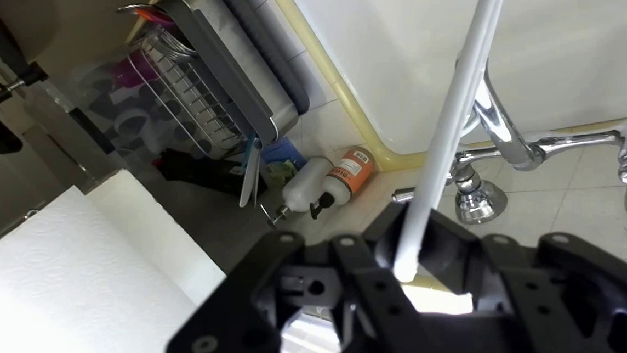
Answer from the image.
1. What is the distance between the camera and the point at (103, 326)?
[A] 0.137 metres [B] 0.344 metres [C] 0.547 metres [D] 0.217 metres
[C]
2. How much more remote from the camera is the point at (462, 15) than the point at (92, 320)?
[A] 0.348 metres [B] 0.680 metres [C] 0.179 metres
[C]
3. Range to the tap @ (523, 154)?
[A] 0.864 metres [B] 1.816 metres [C] 0.411 metres [D] 3.815 metres
[C]
4. I want to know how far the spout @ (499, 118) is from the camera.
[A] 0.670 metres [B] 0.381 metres [C] 0.217 metres
[B]
